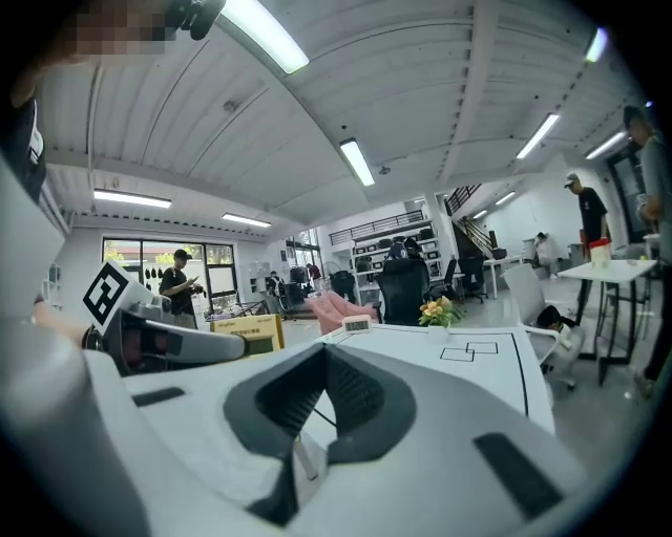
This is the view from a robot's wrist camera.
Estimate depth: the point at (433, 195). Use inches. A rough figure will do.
Around 124 in.
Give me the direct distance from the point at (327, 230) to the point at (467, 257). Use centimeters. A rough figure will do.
Around 353 cm.
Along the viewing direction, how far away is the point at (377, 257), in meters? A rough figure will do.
Around 3.47 m.
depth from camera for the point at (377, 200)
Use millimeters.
Around 3733 mm.
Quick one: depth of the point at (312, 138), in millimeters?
Around 1713 mm.
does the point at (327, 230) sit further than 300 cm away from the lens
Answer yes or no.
Yes.
